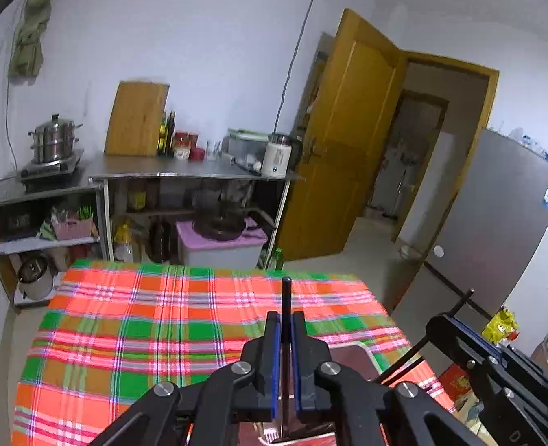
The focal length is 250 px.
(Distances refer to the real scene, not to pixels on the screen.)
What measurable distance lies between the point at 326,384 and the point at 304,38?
2011 mm

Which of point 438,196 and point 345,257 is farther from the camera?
point 438,196

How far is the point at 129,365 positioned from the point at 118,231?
1302 mm

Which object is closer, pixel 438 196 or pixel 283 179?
pixel 283 179

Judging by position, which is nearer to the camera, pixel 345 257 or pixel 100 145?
pixel 100 145

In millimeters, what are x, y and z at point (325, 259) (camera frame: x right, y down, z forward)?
(456, 317, 2161)

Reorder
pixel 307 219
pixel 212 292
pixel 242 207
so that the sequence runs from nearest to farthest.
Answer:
pixel 212 292
pixel 242 207
pixel 307 219

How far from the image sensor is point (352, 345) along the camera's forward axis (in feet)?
0.881

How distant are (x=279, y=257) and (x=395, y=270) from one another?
53.98 inches

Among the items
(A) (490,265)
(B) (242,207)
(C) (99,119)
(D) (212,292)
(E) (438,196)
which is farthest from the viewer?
(E) (438,196)

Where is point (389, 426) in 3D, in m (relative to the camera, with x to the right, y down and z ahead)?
(0.035, 0.061, 0.051)

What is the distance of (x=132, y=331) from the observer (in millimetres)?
338

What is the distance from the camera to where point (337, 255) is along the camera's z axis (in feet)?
7.518

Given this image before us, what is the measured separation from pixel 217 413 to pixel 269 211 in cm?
166.3

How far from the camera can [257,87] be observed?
153.4 centimetres

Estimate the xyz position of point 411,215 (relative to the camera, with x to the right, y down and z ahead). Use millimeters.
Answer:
(1732, -133, 2823)

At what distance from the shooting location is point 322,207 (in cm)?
188.5

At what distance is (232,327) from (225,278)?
15.7 centimetres

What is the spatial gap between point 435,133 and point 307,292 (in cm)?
293.6

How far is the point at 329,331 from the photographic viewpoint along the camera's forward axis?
450mm

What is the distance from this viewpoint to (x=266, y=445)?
0.533ft

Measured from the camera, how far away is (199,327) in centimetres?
38.9

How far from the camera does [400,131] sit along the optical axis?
10.739ft
